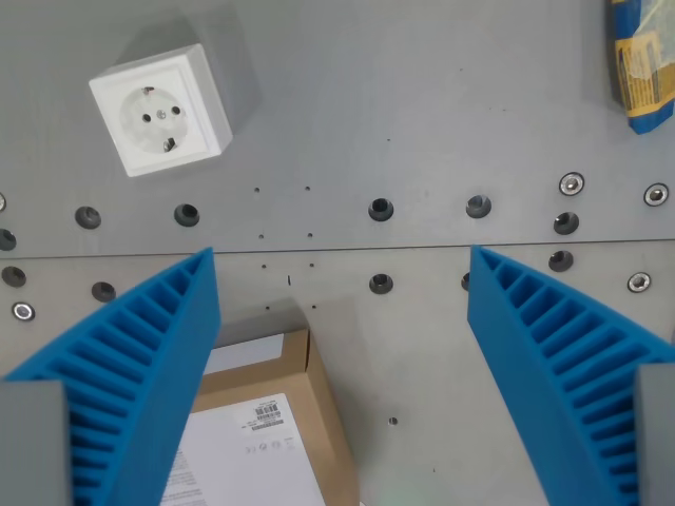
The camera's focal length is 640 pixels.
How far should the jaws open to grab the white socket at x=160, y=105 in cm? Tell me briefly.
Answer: It's about 7.1 centimetres across.
